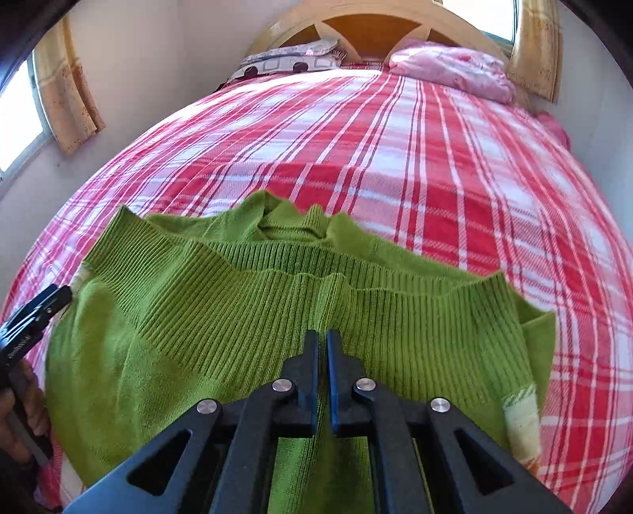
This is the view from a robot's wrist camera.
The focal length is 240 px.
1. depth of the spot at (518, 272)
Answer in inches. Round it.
Close to 6 in.
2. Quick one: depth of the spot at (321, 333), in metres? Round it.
I'd say 0.12 m.
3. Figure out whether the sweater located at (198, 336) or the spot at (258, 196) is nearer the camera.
I'd say the sweater located at (198, 336).
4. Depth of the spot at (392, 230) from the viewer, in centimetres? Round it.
20 cm from the camera.
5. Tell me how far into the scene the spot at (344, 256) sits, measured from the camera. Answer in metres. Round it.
Its depth is about 0.16 m.
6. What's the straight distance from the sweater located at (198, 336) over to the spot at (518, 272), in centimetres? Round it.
They're about 25 cm apart.
